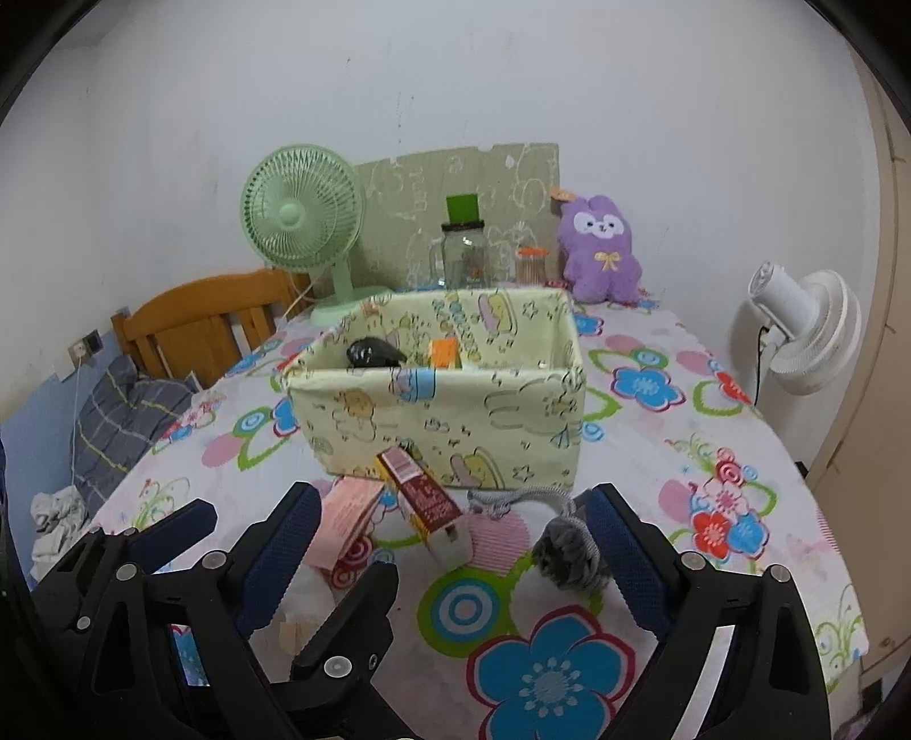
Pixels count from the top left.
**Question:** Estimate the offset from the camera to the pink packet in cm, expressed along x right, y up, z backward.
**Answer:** (-7.1, -8.4, -21.8)

